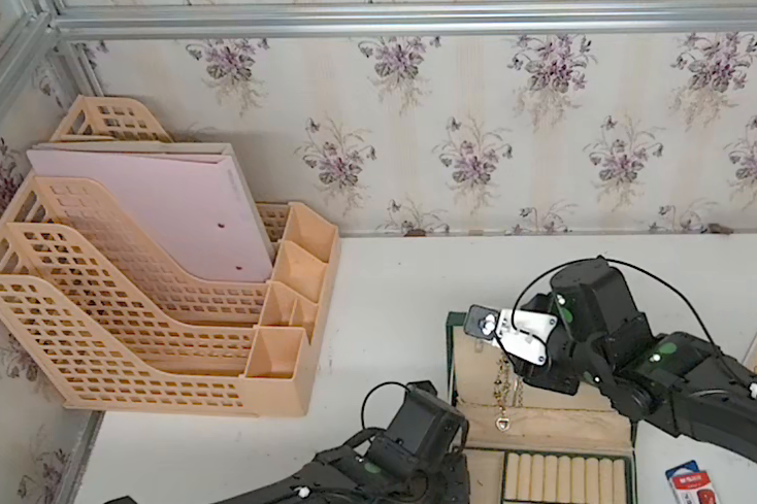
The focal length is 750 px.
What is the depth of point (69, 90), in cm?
100.7
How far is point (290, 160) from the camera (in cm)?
116.9
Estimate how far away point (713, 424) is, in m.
0.593
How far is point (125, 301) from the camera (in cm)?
96.3
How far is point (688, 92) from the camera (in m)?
1.095
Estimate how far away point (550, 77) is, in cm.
107.8
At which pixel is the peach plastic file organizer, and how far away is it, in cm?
(76, 286), 95.3 cm
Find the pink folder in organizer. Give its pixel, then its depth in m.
(203, 223), 0.970 m
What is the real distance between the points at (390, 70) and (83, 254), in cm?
46.7
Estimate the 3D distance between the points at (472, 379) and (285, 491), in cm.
35.7
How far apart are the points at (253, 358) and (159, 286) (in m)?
0.212
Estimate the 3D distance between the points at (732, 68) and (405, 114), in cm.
47.3
